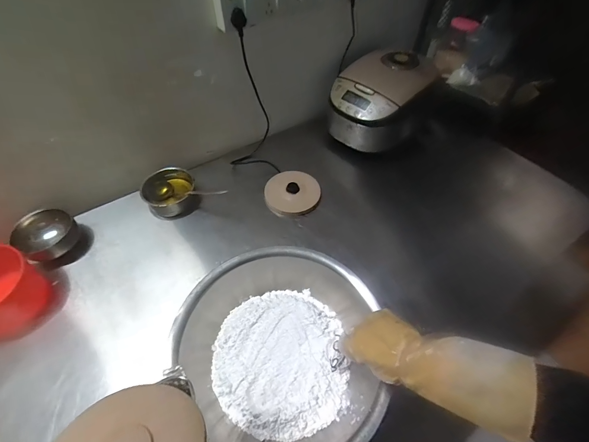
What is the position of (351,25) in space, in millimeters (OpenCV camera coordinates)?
(167, -570, 861)

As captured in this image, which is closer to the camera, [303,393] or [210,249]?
[303,393]

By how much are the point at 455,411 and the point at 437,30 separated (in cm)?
122.8

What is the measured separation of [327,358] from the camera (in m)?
0.549

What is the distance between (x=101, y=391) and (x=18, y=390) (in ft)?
0.490

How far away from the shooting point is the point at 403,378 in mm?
387

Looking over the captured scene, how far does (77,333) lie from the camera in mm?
618

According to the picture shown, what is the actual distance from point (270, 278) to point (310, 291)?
3.88 inches

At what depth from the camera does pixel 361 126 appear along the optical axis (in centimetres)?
84.5

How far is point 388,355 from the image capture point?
40.6 centimetres

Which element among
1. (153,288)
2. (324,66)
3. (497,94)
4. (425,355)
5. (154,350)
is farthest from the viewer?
(497,94)

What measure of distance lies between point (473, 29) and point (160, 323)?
4.417 feet

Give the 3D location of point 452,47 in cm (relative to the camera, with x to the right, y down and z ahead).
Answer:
(59.0, -64.9, 110.3)

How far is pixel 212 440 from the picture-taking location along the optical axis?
477mm

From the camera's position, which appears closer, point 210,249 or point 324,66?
point 210,249

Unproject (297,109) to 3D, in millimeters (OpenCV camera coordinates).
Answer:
(9, -367, 972)

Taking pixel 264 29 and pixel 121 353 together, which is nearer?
pixel 121 353

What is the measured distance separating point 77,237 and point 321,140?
2.604 feet

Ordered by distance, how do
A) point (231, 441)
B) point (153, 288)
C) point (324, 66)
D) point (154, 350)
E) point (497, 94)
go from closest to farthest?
point (231, 441)
point (154, 350)
point (153, 288)
point (324, 66)
point (497, 94)

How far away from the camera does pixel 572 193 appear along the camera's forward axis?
911mm

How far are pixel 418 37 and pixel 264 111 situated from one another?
680 mm

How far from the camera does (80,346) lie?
60.3 cm

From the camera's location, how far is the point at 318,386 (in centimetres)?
51.8
